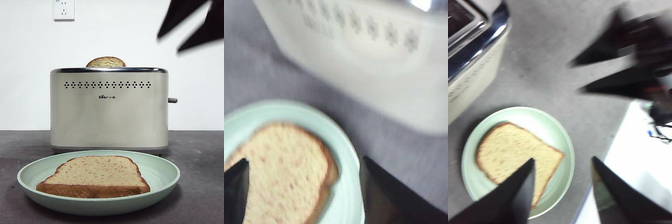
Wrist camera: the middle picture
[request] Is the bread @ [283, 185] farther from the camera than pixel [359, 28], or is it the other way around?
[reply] bread @ [283, 185]
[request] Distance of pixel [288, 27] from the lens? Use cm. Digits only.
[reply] 29.7
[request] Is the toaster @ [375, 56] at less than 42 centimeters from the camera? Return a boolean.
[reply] True
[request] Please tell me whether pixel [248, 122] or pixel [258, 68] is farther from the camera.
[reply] pixel [258, 68]
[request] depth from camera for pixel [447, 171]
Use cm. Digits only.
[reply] 31.1
